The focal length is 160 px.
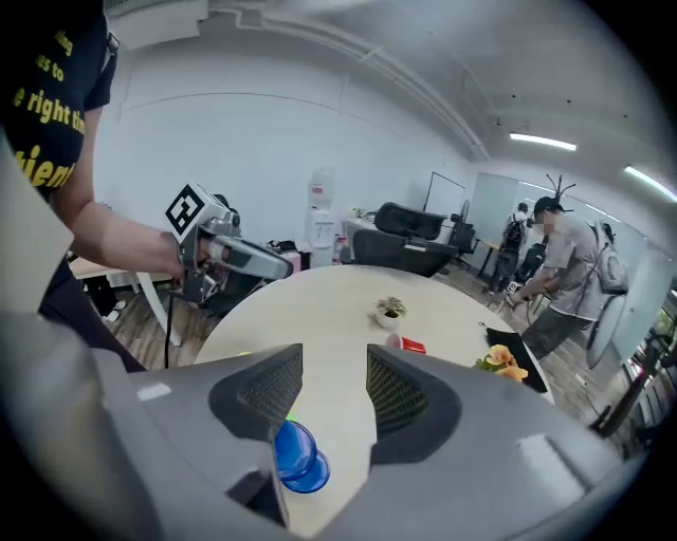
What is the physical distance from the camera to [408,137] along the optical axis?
2.05 metres

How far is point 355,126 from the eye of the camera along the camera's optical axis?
167.5 centimetres

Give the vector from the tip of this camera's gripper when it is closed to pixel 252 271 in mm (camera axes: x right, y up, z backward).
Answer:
(-98, 48, -77)

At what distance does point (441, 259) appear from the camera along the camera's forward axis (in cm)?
70.7

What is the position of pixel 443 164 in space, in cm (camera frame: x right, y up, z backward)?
(223.0, 215.2, -262.8)

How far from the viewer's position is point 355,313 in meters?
0.47

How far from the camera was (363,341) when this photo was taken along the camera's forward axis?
37.2 centimetres

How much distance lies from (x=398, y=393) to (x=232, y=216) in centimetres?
28.1

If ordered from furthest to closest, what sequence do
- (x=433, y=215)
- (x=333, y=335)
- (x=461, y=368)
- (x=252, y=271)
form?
(x=433, y=215)
(x=333, y=335)
(x=252, y=271)
(x=461, y=368)

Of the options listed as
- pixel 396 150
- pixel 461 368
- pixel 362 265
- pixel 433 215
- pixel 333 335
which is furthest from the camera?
pixel 396 150

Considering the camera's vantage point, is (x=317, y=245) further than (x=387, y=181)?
No

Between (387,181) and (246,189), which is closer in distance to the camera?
(246,189)

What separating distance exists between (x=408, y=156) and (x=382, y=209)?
2.39 meters

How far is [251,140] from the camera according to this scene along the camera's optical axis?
1.29 metres

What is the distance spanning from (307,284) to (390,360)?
1.697ft

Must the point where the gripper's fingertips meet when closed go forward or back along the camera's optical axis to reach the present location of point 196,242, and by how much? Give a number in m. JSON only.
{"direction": "forward", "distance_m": 0.047}

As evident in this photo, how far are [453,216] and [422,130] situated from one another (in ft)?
5.43

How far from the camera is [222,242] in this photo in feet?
0.56

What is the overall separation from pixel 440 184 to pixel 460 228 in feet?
3.55

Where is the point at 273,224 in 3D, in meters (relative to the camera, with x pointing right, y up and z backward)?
(-0.759, 0.505, -1.791)

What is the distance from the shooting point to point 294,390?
88 millimetres

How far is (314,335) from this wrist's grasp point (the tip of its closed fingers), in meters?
0.30

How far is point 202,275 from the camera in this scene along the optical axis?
7.02 inches

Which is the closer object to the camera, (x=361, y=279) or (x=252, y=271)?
(x=252, y=271)

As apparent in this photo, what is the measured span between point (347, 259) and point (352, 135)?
1.74 m

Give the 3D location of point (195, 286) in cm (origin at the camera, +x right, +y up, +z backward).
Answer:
(-19.7, -2.8, -17.7)

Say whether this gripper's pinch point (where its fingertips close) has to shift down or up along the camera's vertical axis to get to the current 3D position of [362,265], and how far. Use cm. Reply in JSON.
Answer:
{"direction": "up", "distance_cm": 5.9}
